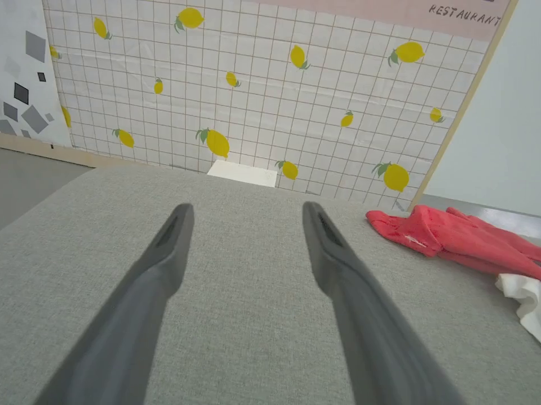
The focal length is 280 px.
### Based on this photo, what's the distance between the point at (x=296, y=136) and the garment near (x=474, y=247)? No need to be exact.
Approximately 63 cm

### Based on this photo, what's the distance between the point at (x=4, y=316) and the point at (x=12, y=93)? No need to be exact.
Approximately 109 cm

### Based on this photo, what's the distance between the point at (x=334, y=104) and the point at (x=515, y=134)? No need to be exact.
Approximately 69 cm

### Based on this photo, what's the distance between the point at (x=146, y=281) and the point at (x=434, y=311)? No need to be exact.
Approximately 29 cm

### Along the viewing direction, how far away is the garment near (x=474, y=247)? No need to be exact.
Approximately 31 cm

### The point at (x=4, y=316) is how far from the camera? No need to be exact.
Approximately 19 cm

